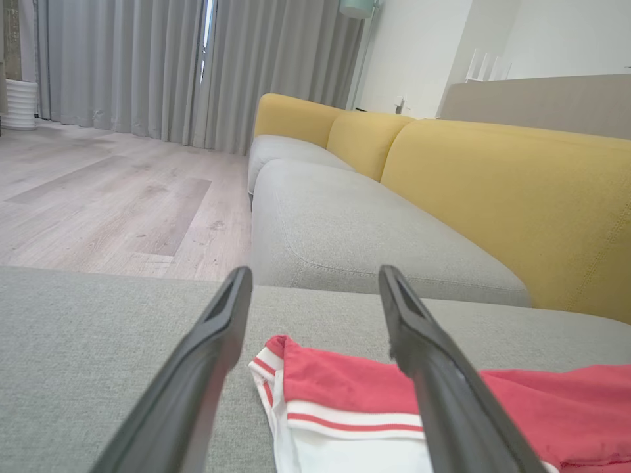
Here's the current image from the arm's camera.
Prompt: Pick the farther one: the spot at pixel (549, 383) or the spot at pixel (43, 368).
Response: spot at pixel (549, 383)

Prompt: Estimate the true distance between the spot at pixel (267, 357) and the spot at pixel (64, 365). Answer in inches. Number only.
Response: 5.3

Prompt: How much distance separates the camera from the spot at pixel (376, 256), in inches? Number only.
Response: 23.6

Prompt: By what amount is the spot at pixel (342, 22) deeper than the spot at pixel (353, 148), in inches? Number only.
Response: 46.3

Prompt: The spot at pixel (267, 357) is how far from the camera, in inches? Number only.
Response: 8.4

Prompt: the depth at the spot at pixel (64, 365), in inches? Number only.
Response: 8.0

